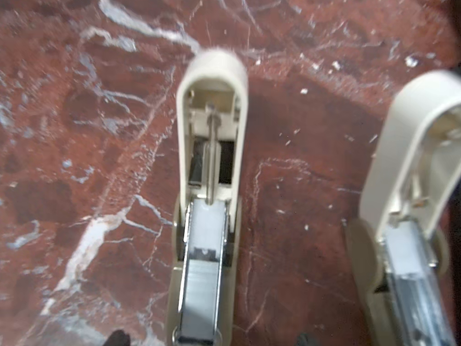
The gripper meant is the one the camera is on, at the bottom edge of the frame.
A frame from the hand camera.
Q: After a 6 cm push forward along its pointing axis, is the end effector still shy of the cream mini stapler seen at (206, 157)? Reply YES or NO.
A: NO
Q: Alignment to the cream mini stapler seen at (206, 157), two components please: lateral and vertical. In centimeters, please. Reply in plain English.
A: You'd go 0.1 cm to the right and 3.9 cm up.
